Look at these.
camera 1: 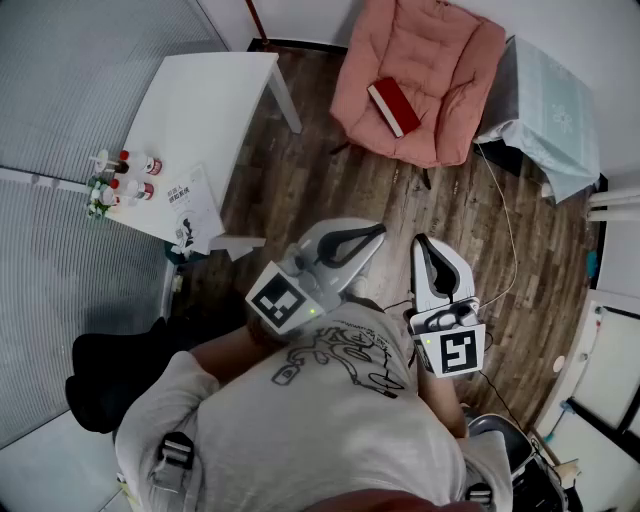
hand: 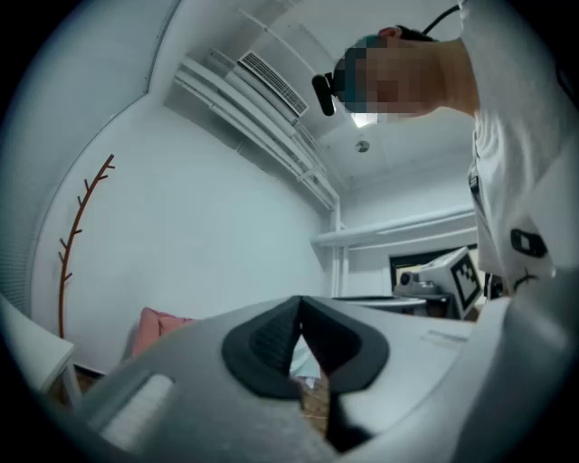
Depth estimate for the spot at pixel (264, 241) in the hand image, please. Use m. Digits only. 1.69
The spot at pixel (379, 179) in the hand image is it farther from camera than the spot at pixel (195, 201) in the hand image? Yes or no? Yes
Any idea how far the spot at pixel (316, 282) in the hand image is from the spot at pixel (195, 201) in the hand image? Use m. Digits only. 2.18
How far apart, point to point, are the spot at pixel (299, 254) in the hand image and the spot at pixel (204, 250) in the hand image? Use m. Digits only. 1.39
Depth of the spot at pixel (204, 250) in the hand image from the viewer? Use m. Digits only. 1.15
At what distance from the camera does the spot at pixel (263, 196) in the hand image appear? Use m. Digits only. 1.80
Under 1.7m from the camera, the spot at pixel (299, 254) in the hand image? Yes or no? No
